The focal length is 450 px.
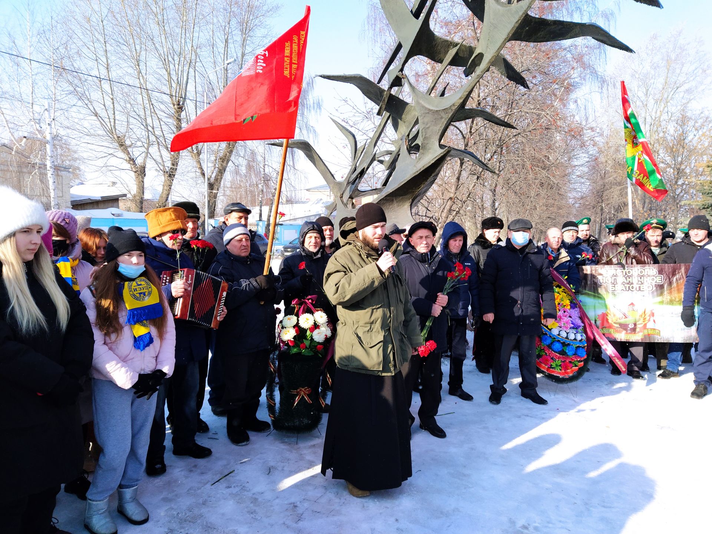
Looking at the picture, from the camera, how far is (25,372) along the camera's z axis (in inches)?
80.0

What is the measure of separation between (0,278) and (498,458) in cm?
358

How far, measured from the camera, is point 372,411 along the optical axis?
3047 millimetres

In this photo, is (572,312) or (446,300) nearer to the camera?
(446,300)

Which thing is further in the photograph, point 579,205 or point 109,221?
point 109,221

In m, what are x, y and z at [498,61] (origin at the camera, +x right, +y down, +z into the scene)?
(1.68, -2.43, 5.31)

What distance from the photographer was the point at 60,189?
28.0 metres

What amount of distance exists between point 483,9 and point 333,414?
480 centimetres

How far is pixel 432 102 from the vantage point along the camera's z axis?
16.0 ft

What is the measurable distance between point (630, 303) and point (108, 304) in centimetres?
604

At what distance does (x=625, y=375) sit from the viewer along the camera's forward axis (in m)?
5.91

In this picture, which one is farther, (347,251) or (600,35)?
(600,35)

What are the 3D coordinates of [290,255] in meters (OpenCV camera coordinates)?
(-0.69, -0.12, 4.69)

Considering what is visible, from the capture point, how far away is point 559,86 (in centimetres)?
959

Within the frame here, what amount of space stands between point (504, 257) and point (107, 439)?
4.11 meters

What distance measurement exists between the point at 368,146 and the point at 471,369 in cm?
337

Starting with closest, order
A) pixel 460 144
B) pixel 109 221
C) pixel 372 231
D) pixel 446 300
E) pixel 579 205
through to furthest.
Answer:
pixel 372 231 < pixel 446 300 < pixel 460 144 < pixel 579 205 < pixel 109 221

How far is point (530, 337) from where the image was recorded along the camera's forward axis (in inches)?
198

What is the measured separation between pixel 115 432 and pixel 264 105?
108 inches

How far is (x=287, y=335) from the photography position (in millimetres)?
3887

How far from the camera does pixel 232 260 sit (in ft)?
12.7

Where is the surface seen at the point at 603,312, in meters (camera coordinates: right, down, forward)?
(3.28, 0.61, 5.95)

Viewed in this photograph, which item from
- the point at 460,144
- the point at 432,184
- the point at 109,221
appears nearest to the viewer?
the point at 432,184
